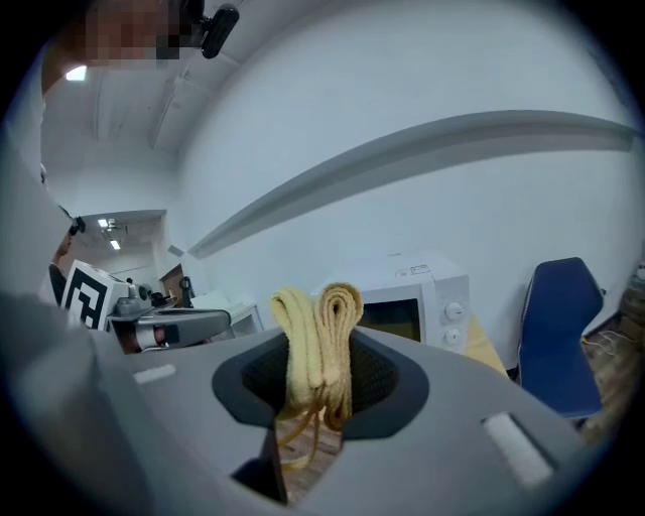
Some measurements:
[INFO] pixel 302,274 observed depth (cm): 99.8
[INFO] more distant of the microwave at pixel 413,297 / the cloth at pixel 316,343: microwave
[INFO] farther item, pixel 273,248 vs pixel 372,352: pixel 273,248
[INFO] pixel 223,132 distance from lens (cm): 97.5
